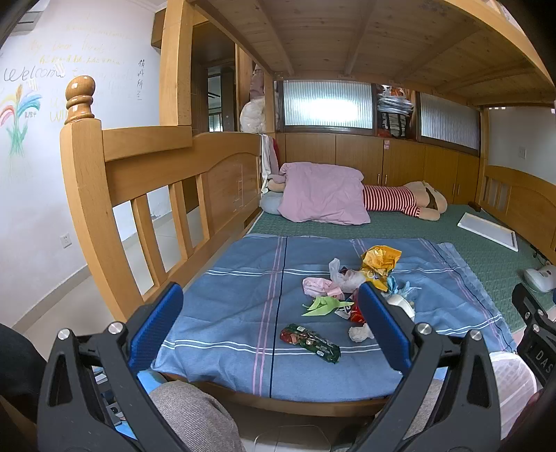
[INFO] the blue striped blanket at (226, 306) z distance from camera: 55 cm
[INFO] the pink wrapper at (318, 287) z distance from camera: 57 cm
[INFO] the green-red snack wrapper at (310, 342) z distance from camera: 41 cm
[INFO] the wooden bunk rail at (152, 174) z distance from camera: 42 cm
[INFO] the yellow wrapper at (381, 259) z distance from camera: 54 cm
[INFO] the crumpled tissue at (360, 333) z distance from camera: 41 cm
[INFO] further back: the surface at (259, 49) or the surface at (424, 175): the surface at (424, 175)
